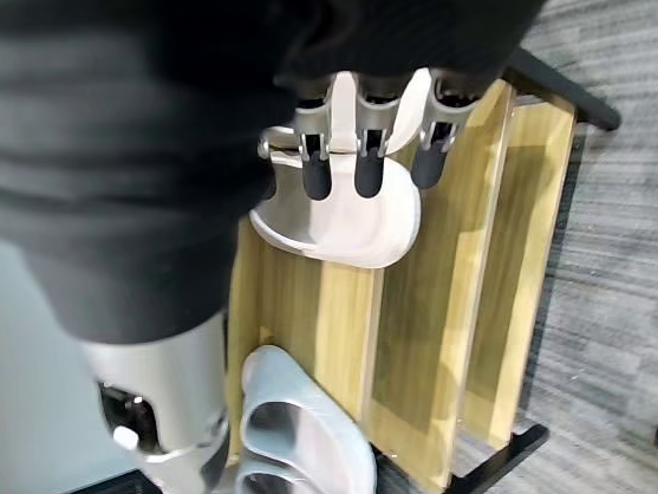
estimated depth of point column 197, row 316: 6cm
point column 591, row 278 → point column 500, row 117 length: 35cm
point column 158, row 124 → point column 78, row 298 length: 3cm
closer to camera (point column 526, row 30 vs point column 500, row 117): point column 526, row 30
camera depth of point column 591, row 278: 61cm
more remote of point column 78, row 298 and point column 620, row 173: point column 620, row 173
